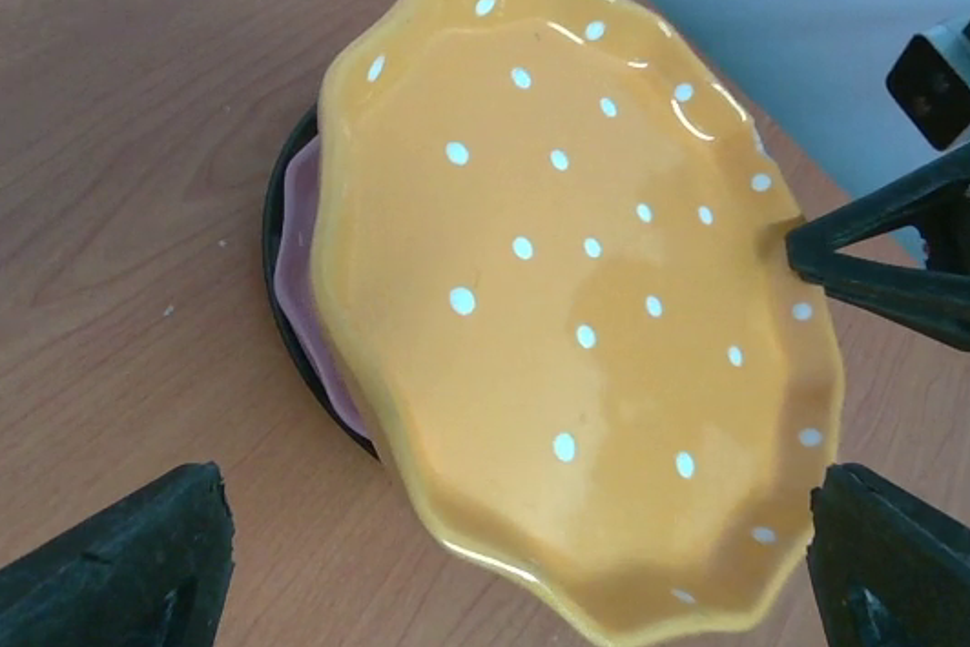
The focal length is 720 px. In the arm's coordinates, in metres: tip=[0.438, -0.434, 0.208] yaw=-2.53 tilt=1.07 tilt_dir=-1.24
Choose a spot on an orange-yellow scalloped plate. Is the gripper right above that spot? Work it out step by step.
Orange-yellow scalloped plate: pixel (571, 301)
Where the gripper would land: (267, 623)
Offset right in the picture ≈ 0.052 m
Offset up in the picture ≈ 0.077 m
Picture right, in the arm's axes = (cos(yaw), sin(yaw)) = (cos(-2.53), sin(-2.53)) = (-0.819, -0.574)
Picture up, in the arm's axes = (-sin(yaw), cos(yaw)) = (0.574, -0.819)
Move = offset right × picture right + offset up × picture up = 0.052 × (-0.819, -0.574) + 0.077 × (0.574, -0.819) = (0.002, -0.093) m
Goal = tip + move = (0.438, -0.434) + (0.002, -0.093) = (0.440, -0.527) m
Distance to move = √(0.002² + (-0.093)²) = 0.093 m
Lined up (within 0.02 m)? 0.093 ≥ 0.02, so no
